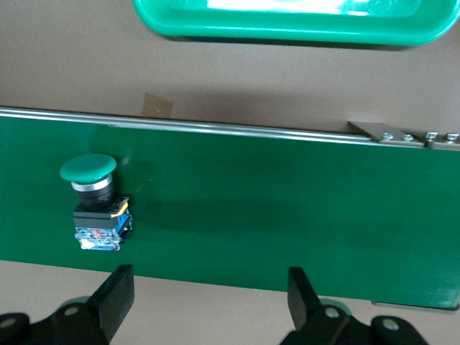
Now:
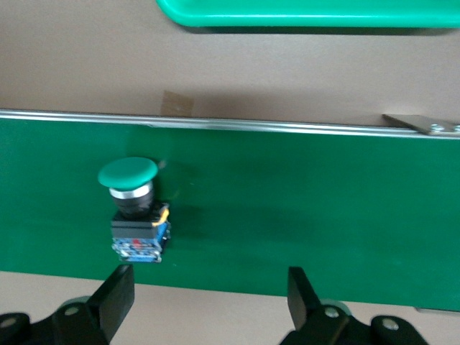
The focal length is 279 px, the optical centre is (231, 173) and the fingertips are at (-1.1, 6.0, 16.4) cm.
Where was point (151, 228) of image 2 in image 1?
[109, 219]
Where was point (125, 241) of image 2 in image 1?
[86, 230]
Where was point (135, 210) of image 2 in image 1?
[94, 202]
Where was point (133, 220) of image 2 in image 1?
[93, 211]
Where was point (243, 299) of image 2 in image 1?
[217, 291]
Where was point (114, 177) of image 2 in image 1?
[74, 171]
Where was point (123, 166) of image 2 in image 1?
[83, 161]
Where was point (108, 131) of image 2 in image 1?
[72, 129]
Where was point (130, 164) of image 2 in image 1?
[90, 160]
